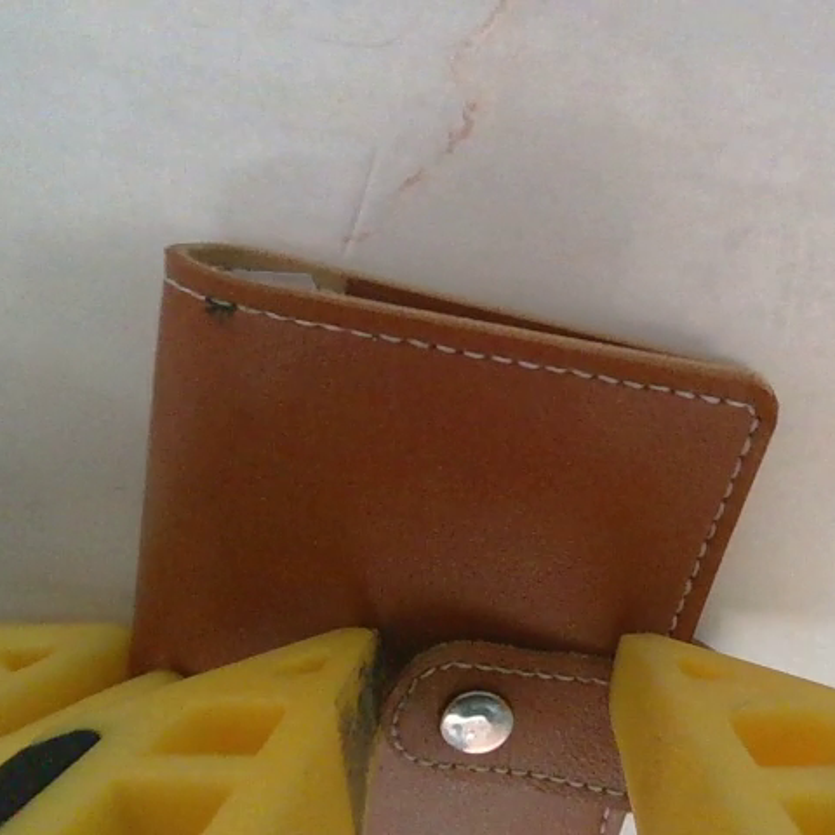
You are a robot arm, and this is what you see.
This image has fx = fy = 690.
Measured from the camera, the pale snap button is 9 centimetres away.
